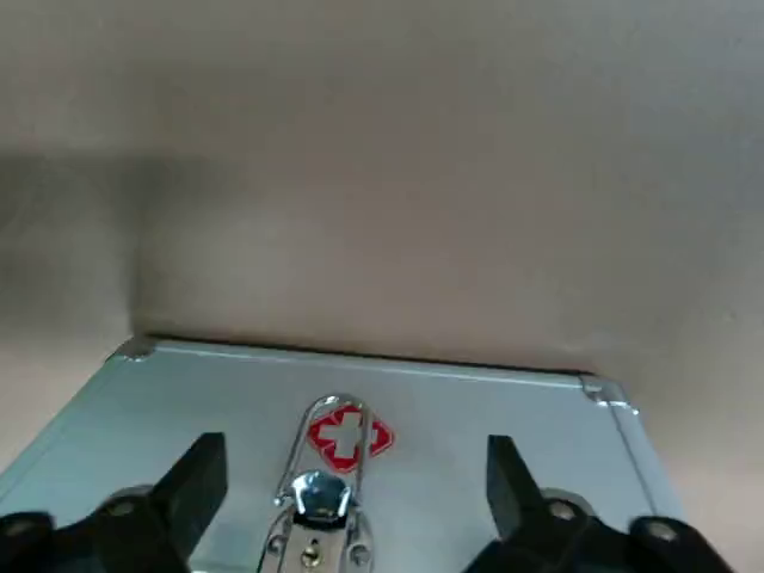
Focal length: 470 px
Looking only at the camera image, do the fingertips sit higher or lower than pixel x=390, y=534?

Higher.

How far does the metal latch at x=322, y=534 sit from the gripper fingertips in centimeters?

Approximately 3.0 cm.

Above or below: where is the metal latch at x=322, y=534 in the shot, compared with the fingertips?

Below.

